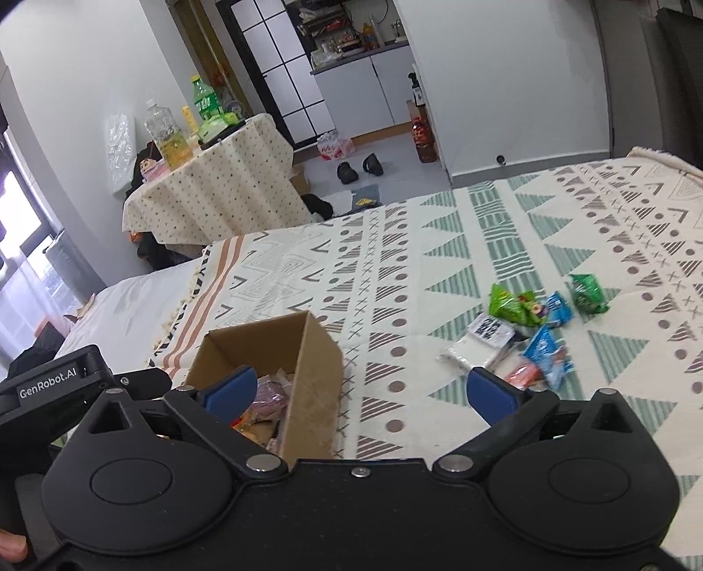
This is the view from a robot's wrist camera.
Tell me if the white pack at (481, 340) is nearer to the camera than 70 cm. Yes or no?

Yes

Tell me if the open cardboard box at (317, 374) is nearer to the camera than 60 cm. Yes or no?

Yes

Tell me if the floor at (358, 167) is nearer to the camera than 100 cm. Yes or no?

No

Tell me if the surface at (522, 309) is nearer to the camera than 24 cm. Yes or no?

No

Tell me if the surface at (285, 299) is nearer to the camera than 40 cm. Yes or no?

No

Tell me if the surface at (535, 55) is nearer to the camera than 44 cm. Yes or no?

No

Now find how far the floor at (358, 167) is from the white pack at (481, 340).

206.4 cm

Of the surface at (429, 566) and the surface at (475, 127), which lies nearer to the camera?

The surface at (429, 566)

